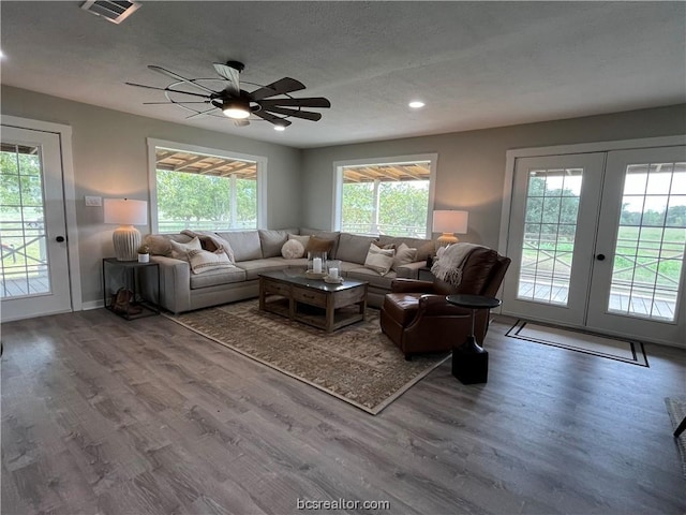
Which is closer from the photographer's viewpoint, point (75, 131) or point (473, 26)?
point (473, 26)

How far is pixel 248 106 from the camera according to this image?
273 centimetres

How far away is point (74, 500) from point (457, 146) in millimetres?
5151

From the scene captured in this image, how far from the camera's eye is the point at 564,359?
10.5ft

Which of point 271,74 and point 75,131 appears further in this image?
point 75,131

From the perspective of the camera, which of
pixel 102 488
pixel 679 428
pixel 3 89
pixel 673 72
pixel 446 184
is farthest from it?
pixel 446 184

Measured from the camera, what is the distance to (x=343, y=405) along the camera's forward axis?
2348mm

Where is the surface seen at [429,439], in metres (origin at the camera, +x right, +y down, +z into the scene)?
(0.51, 1.07, 2.01)

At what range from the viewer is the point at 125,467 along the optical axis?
5.66 ft

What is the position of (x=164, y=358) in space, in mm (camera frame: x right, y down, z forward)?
(-1547, 878, 2945)

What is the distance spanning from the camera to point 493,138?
456 cm

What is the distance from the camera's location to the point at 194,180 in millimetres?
5582

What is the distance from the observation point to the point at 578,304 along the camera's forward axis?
13.6ft

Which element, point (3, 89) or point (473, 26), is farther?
point (3, 89)

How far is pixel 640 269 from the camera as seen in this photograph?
12.4 feet

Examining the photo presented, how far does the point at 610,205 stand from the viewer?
3.86m

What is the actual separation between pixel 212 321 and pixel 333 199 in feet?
10.9

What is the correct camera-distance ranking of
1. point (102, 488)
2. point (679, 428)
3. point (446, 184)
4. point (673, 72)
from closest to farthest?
point (102, 488) < point (679, 428) < point (673, 72) < point (446, 184)

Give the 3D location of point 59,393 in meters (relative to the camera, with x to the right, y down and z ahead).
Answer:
(-1.98, 0.95, 2.37)

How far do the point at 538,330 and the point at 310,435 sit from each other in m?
3.19

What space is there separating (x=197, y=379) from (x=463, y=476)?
6.44 feet

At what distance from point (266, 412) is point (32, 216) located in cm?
366

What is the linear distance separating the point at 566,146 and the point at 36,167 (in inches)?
239
